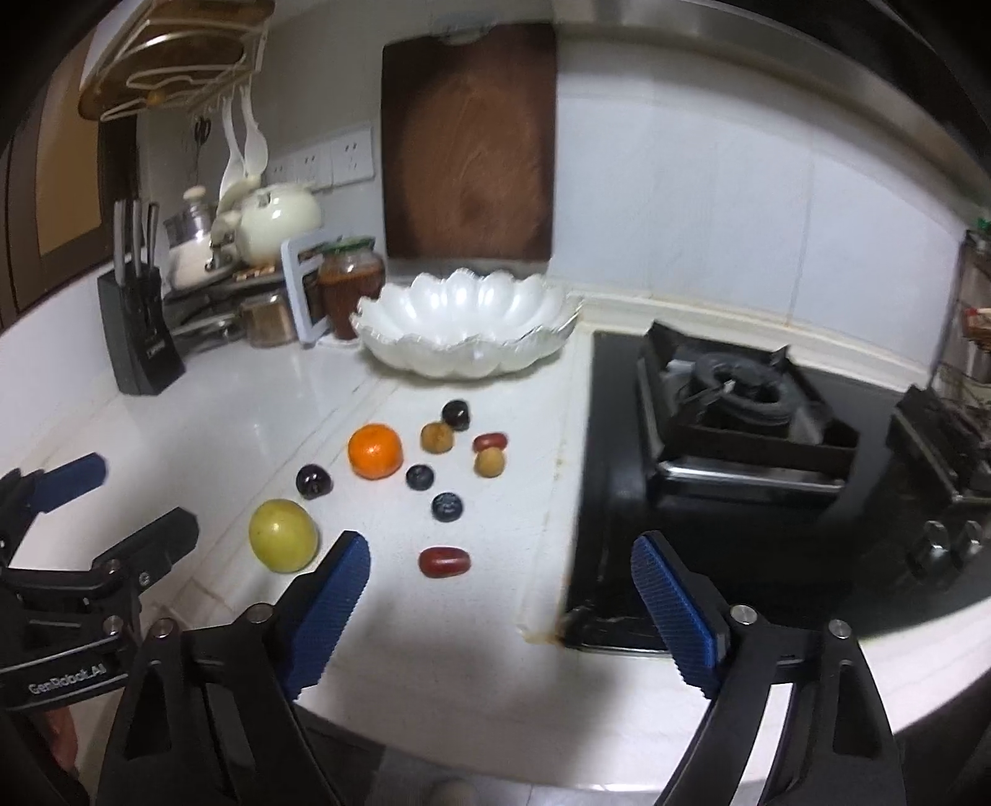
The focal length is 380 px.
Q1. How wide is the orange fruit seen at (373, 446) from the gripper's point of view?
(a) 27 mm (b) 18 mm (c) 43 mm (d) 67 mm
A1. (c) 43 mm

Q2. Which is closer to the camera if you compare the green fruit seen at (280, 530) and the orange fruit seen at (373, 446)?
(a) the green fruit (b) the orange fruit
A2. (a) the green fruit

